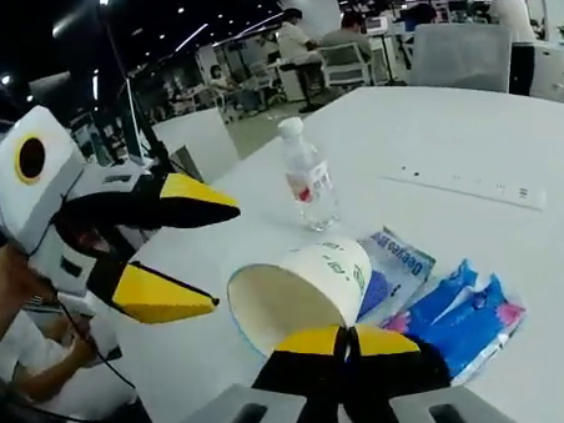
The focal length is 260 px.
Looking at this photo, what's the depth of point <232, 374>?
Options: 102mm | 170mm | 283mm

283mm

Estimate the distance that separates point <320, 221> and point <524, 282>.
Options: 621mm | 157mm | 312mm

312mm

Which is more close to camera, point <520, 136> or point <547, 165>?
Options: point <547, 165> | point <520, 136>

point <547, 165>

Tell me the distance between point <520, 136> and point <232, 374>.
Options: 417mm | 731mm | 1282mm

731mm

